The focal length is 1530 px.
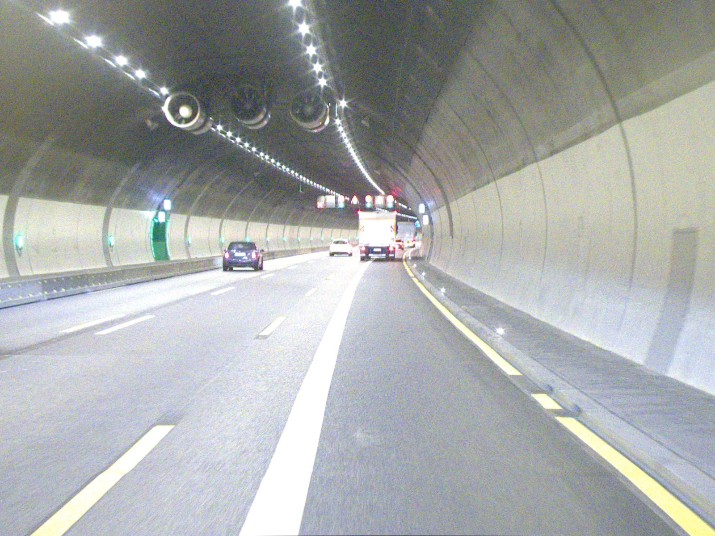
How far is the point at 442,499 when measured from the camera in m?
9.22

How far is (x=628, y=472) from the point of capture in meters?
10.3

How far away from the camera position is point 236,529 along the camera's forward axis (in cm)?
816

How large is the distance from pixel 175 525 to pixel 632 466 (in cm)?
365

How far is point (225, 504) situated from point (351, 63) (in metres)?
43.0

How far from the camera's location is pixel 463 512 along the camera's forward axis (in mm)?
8802

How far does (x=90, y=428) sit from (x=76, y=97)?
1619 inches

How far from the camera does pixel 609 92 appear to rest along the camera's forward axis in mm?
20604

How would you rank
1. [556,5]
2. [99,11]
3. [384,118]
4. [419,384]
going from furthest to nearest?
1. [384,118]
2. [99,11]
3. [556,5]
4. [419,384]

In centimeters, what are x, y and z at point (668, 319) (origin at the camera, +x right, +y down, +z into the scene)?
(359, 59, 1762)

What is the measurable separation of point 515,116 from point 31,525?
24660 mm

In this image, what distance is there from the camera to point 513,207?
131 feet

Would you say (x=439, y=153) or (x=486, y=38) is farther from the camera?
(x=439, y=153)

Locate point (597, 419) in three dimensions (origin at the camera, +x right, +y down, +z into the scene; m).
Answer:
(2.07, 1.30, 13.16)

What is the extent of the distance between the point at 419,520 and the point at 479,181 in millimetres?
41871

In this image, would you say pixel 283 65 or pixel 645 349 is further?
pixel 283 65

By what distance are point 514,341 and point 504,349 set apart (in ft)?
3.00

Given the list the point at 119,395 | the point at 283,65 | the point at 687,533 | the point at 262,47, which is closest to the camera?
the point at 687,533

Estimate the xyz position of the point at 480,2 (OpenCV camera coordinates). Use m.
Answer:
(2.04, -4.38, 25.35)

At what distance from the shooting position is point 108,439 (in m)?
11.9

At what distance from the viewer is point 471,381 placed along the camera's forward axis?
1693 cm

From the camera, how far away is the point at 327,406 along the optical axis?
47.4 feet
